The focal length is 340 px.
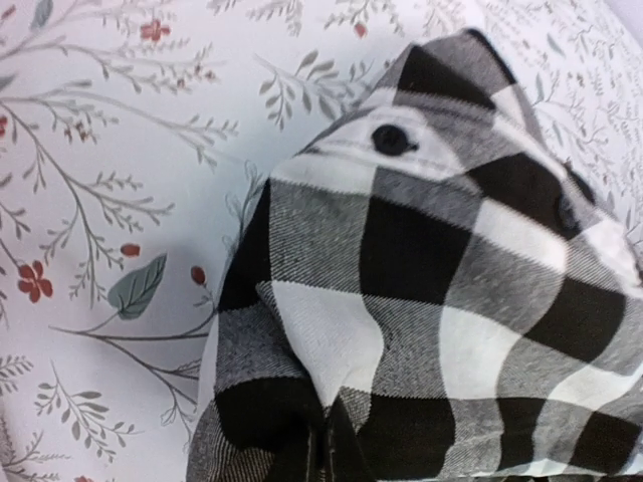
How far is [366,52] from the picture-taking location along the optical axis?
0.17 meters

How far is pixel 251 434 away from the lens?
7.7cm

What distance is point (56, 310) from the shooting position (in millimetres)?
115

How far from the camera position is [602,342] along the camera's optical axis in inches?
3.91

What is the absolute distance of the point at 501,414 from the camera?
0.363 ft

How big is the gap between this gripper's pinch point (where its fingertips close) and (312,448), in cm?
2.6

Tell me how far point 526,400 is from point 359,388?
75 mm

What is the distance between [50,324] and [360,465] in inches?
5.34

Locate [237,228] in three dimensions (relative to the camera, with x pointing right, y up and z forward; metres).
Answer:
(-0.034, 0.003, 0.142)

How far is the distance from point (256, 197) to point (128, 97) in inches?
2.94

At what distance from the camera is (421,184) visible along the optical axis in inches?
4.29

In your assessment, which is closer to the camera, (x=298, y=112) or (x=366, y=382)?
(x=366, y=382)

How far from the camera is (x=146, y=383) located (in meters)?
0.13

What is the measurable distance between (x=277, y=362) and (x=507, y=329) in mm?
77

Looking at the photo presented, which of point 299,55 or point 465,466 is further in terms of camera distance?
point 299,55

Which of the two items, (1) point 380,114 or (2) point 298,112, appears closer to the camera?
(1) point 380,114

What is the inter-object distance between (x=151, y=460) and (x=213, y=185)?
5.22 inches

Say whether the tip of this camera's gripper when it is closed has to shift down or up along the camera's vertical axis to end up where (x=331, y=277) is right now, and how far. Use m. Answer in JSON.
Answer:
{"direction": "up", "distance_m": 0.039}

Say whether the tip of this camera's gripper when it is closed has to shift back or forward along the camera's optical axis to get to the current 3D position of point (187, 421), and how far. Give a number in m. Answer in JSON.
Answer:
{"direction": "forward", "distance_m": 0.038}

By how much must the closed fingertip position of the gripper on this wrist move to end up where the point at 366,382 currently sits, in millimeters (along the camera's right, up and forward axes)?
(15, 7, 6)

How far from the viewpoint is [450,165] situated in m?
0.11

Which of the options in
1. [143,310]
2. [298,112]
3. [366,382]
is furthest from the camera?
[298,112]

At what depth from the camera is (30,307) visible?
4.34 inches

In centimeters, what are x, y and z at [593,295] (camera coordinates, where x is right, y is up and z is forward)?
(10.1, -2.2, 9.6)

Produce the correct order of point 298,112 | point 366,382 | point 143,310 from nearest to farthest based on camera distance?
1. point 366,382
2. point 143,310
3. point 298,112

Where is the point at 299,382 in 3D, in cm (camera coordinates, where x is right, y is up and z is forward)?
(-0.5, -3.9, 8.6)
